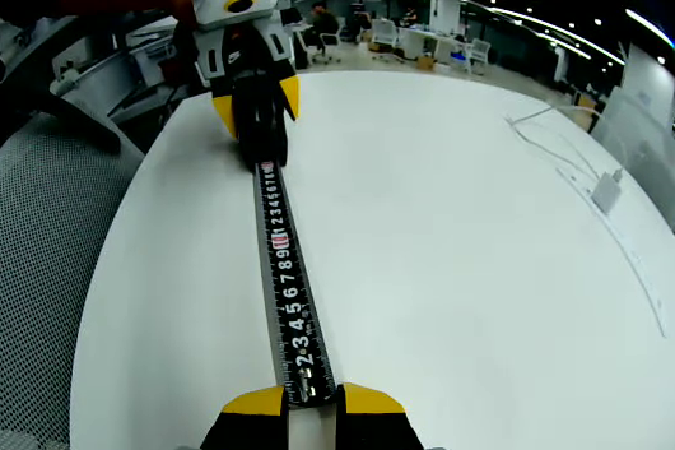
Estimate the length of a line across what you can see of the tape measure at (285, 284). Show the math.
True size ~ 2.6 cm
Endpoints: (264, 290), (308, 279)
Size in pixels = sqrt((308 - 264)**2 + (290 - 279)**2) = 45 px
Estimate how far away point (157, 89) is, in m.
0.850
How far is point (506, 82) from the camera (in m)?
2.921
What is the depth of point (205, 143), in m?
0.303
